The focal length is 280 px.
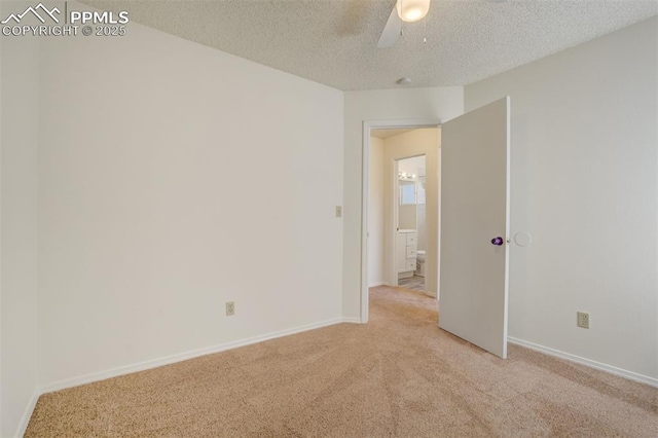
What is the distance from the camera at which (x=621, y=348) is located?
1975mm

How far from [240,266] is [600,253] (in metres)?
2.77

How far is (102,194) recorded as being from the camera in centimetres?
185

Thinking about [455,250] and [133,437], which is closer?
[133,437]

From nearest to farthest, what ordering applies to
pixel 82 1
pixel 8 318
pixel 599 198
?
1. pixel 8 318
2. pixel 82 1
3. pixel 599 198

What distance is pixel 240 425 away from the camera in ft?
4.77

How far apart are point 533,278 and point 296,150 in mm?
2367

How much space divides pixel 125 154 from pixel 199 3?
109cm

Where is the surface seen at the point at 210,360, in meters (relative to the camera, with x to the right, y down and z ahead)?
(-0.89, 1.06, 2.11)

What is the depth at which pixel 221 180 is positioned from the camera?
7.48 ft

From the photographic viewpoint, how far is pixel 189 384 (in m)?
1.81

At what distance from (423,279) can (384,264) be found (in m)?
0.96

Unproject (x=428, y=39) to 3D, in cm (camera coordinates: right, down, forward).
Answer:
(73, -132, 208)

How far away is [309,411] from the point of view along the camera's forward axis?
155cm

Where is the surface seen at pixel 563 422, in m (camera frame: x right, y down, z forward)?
(1.25, 1.08, 1.50)

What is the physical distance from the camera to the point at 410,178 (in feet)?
19.9

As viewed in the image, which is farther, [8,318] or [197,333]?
[197,333]

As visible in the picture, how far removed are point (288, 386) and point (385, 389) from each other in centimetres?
61

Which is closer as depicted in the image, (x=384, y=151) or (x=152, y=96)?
(x=152, y=96)

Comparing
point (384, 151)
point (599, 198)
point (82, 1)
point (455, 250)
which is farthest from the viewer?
point (384, 151)

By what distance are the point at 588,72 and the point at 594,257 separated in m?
1.39

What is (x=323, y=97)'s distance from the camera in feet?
9.30

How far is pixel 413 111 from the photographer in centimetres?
288
